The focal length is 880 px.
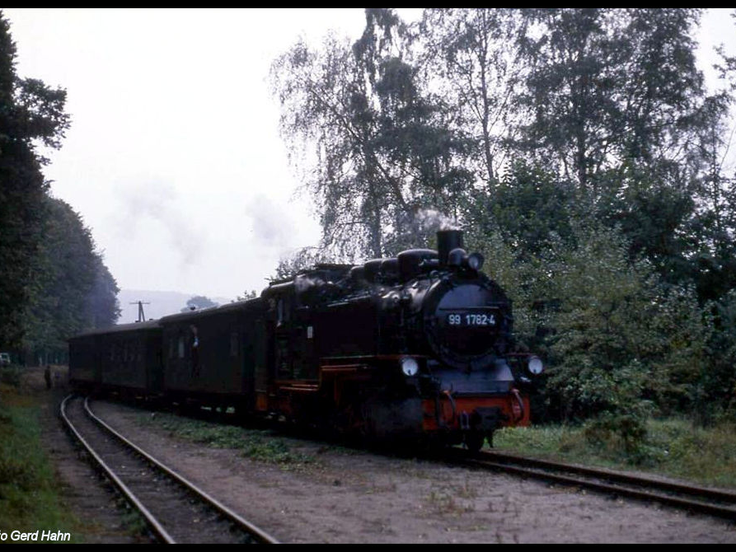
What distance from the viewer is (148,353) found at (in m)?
29.1

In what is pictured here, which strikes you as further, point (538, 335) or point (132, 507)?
point (538, 335)

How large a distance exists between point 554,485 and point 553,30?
19.3 metres

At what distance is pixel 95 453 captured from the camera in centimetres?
1522

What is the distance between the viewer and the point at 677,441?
13300 millimetres

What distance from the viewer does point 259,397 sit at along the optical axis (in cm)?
1878

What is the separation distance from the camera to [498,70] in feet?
88.9

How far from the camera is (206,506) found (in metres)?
9.78

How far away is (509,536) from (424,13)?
73.9ft

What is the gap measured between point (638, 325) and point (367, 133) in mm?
14022

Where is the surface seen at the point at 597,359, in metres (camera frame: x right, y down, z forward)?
(4.22, 1.54, 16.19)

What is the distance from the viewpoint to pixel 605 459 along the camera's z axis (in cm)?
1306

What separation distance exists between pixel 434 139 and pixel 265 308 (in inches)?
413

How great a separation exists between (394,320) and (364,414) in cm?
167

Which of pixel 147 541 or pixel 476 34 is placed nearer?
pixel 147 541

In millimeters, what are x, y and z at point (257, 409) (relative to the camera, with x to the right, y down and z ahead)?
(-2354, 2837, 18796)

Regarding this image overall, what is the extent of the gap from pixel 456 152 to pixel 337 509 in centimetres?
1935

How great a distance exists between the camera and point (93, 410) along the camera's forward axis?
95.4ft

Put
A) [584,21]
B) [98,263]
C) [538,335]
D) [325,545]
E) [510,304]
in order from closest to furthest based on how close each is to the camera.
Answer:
[325,545]
[510,304]
[538,335]
[584,21]
[98,263]

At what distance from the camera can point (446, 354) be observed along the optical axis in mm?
13368

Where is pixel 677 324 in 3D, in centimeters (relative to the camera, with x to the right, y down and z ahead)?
(623, 97, 1768)

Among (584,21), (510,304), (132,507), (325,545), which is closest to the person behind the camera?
(325,545)
